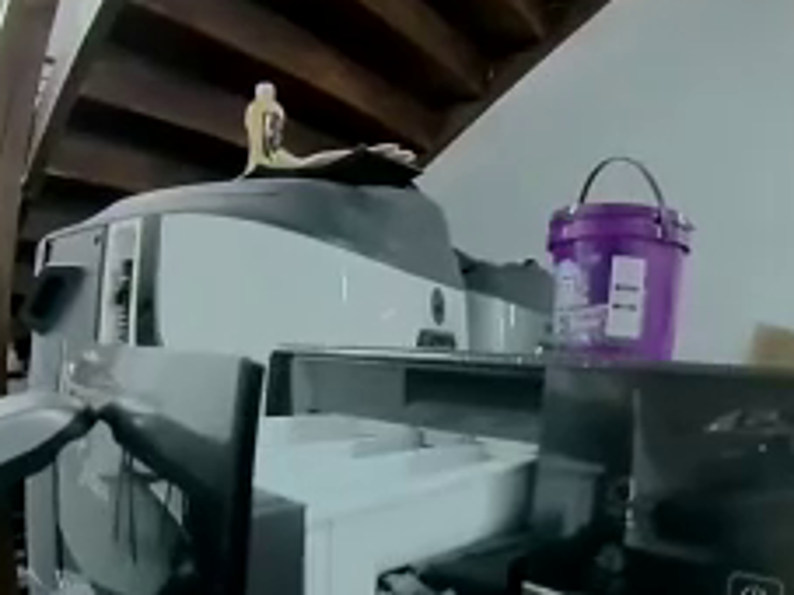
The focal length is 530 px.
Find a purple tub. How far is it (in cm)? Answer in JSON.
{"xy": [620, 253], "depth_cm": 52.5}
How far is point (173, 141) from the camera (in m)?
1.51
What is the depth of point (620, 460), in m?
0.18
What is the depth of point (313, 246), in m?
0.58
